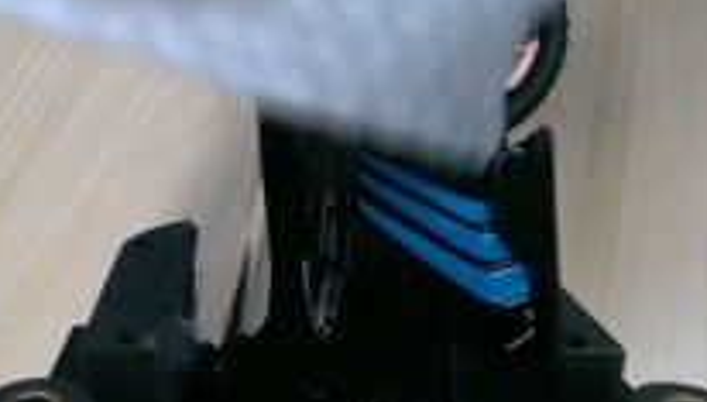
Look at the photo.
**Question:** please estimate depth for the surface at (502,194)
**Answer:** 73 mm.

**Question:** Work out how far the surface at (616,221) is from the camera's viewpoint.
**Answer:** 188 mm.

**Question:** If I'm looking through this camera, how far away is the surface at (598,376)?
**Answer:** 73 mm.

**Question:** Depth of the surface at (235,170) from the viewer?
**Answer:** 202 mm.

